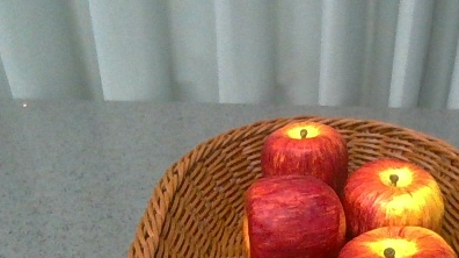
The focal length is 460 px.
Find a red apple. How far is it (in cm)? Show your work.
Location: (310, 147)
Opposite edges: (265, 142), (347, 163)
Size in the image = √((347 - 265)² + (163 - 142)²) = 85 px
True size ≈ 6.4 cm
Depth = focal length × true size / size in the image = 460 × 6.4 / 85 = 34.6 cm
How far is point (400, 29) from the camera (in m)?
0.61
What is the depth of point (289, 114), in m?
0.63
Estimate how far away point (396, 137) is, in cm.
39.8
